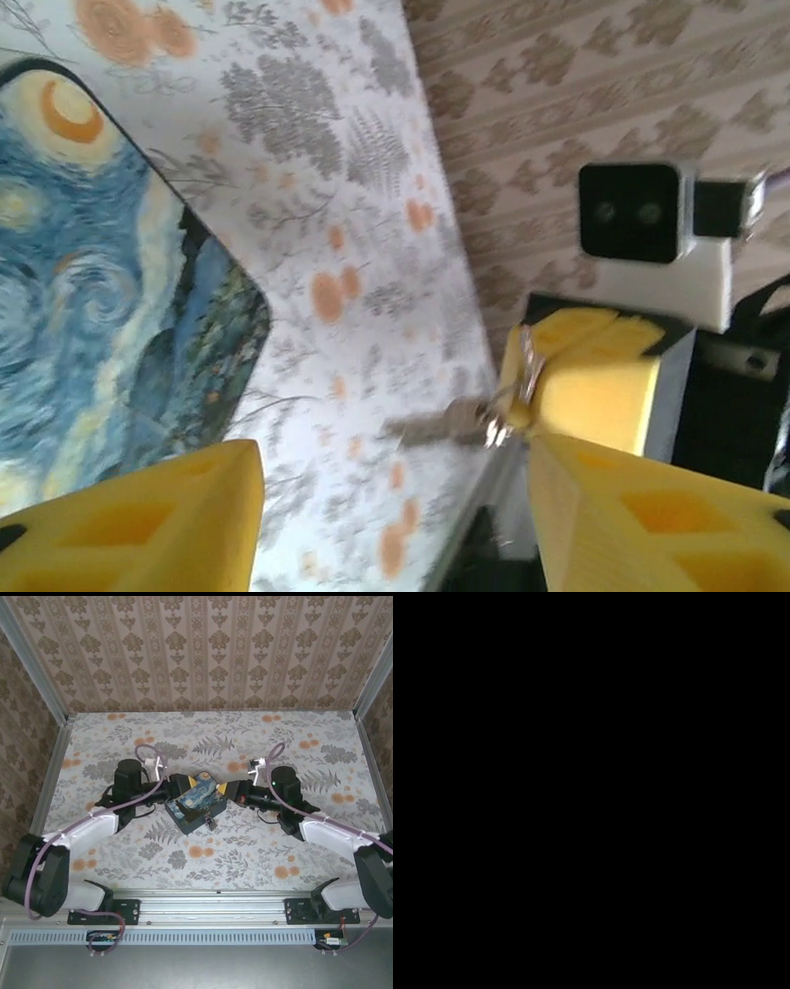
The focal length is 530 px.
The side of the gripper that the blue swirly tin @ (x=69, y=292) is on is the left.
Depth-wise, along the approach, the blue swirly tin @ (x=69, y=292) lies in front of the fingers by 6.3 centimeters.
